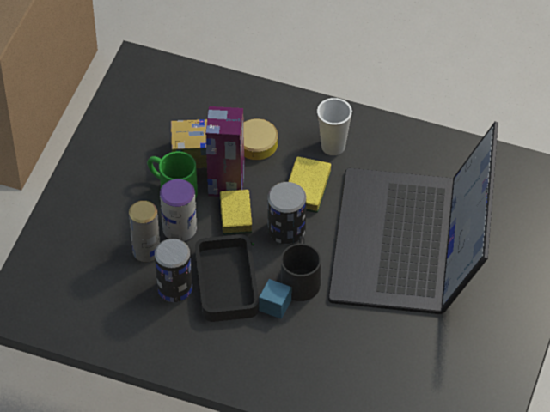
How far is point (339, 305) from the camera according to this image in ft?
12.63

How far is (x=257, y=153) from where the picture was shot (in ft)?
13.25

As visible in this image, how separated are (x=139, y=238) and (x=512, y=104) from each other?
176.9 centimetres

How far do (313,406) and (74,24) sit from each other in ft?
5.94

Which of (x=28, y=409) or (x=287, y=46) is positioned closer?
(x=28, y=409)

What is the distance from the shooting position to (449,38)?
5.48m

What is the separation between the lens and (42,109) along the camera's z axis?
515.2 centimetres

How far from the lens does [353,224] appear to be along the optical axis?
3.95 metres

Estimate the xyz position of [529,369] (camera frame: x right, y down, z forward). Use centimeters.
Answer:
(47.2, 30.4, 376.2)

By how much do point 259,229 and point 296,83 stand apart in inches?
58.24

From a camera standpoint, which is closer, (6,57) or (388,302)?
(388,302)

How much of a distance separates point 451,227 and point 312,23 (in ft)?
5.58

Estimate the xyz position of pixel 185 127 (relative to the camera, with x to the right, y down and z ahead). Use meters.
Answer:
(-0.178, -0.156, 4.028)

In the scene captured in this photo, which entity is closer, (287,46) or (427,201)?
(427,201)

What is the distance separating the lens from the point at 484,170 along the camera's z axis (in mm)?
3833

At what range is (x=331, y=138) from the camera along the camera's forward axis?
4019 millimetres

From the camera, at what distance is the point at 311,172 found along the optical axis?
157.83 inches
